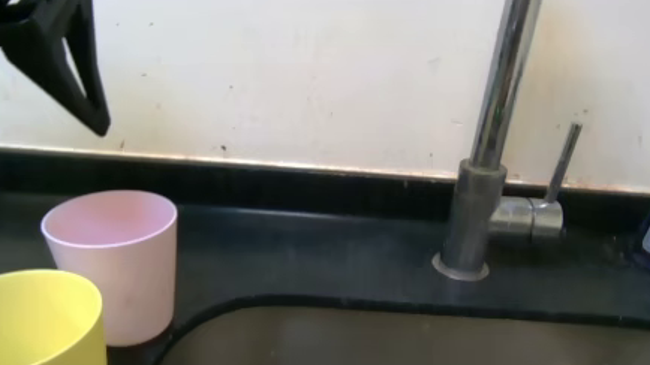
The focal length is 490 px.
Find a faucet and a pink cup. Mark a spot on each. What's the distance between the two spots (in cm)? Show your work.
Faucet: at (486, 213), depth ≈ 38.8 cm
Pink cup: at (110, 229), depth ≈ 31.6 cm
Difference across the image ≈ 26.6 cm
Depth difference = 38.8 − 31.6 = 7.2 cm
Distance = √(difference across the image² + depth difference²) = √(26.6² + 7.2²) = 27.6 cm
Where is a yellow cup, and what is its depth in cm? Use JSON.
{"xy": [3, 341], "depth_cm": 24.4}
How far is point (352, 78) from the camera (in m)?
0.45
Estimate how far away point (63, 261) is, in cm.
27.3
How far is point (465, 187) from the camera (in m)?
0.38
